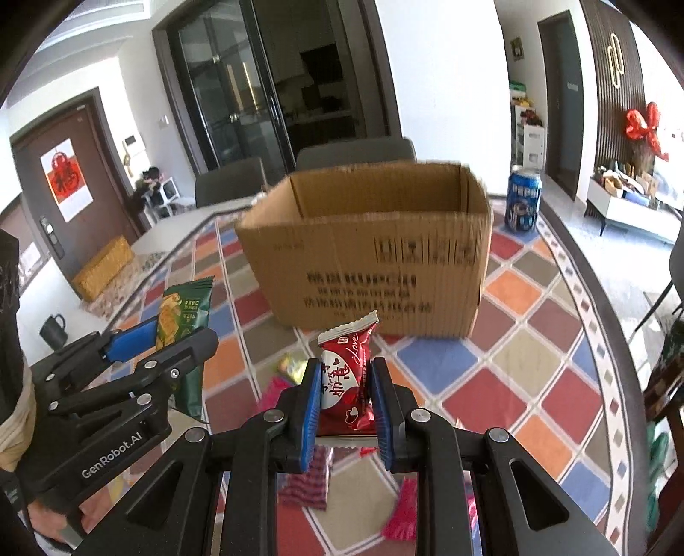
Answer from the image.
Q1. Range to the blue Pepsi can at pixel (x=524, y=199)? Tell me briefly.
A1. The blue Pepsi can at pixel (x=524, y=199) sits about 33.9 cm away.

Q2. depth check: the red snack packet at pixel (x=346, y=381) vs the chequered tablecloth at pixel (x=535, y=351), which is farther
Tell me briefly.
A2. That's the chequered tablecloth.

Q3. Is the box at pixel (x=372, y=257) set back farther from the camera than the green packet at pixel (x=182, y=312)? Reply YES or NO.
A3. YES

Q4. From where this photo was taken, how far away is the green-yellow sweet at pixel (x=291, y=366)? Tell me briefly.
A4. Close to 27.2 cm.

